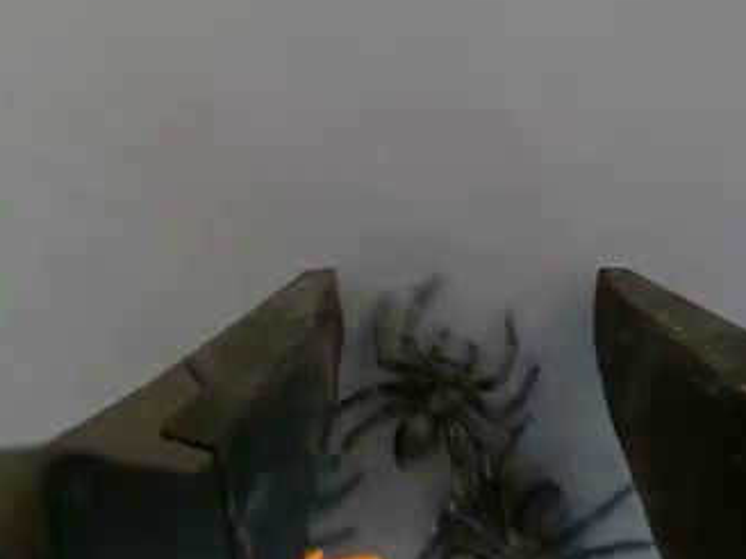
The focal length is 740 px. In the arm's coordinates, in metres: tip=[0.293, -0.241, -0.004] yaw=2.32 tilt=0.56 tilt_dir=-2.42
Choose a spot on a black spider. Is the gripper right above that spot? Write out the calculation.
Black spider: pixel (437, 394)
Spot straight below the gripper: (463, 312)
Error right in the picture ≈ -0.004 m
Error up in the picture ≈ -0.011 m
Picture right, in the arm's axes = (cos(yaw), sin(yaw)) = (cos(2.32), sin(2.32)) = (-0.681, 0.732)
Picture up, in the arm's axes = (-sin(yaw), cos(yaw)) = (-0.732, -0.681)
Move = error right * picture right + error up * picture up = -0.004 * (-0.681, 0.732) + (-0.011) * (-0.732, -0.681) = (0.011, 0.005) m
Target = tip + move = (0.293, -0.241) + (0.011, 0.005) = (0.304, -0.236) m
Distance to move = sqrt(0.011^2 + 0.005^2) = 0.012 m
Lined up (within 0.02 m)? 0.012 < 0.02, so yes
